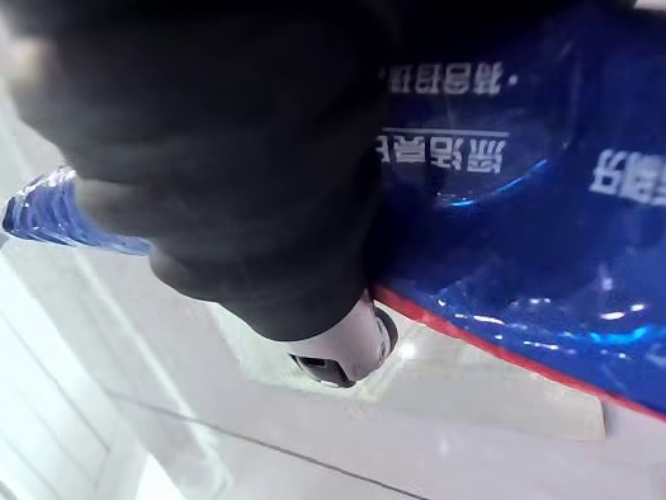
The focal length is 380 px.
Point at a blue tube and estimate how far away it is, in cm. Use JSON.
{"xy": [574, 215], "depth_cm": 6.7}
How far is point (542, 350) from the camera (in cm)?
7.1
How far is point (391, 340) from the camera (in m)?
0.14
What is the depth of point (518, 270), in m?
0.07
